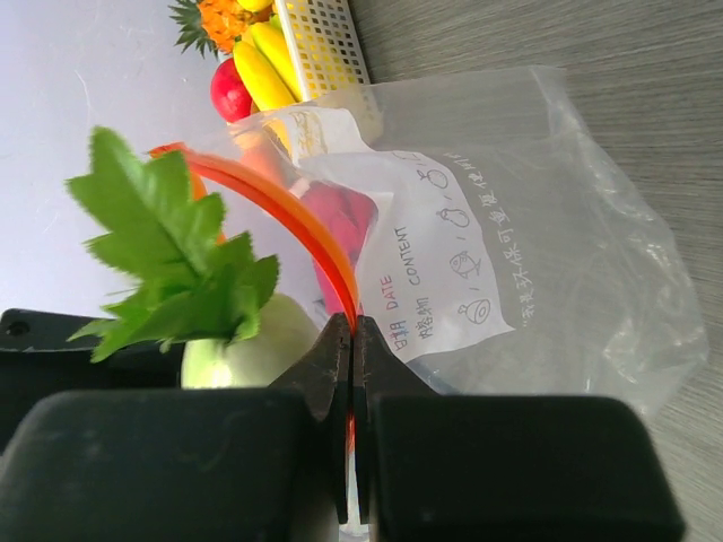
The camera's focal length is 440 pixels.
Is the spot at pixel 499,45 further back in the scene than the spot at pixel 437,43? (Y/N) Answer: N.
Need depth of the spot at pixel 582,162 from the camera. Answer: About 0.300 m.
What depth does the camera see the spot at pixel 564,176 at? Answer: About 0.308 m.
